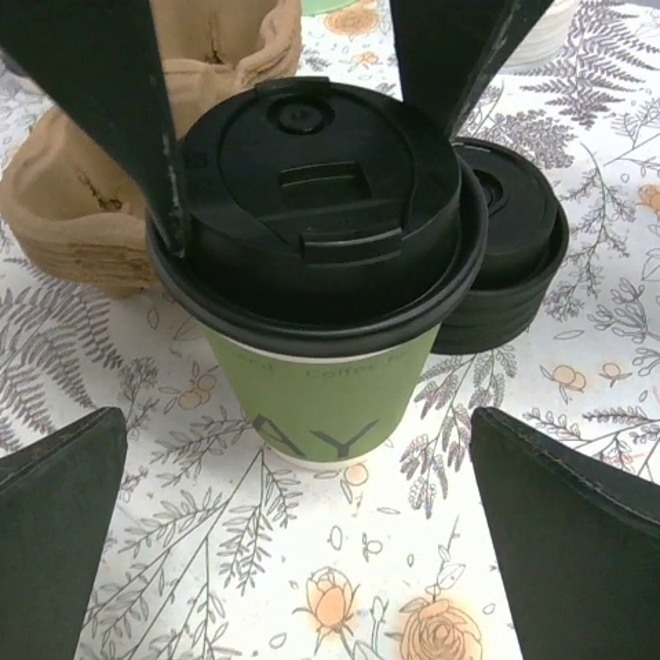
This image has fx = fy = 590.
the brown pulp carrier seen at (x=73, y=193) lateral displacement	Left 0.10m
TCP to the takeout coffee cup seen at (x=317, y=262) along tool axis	0.01m
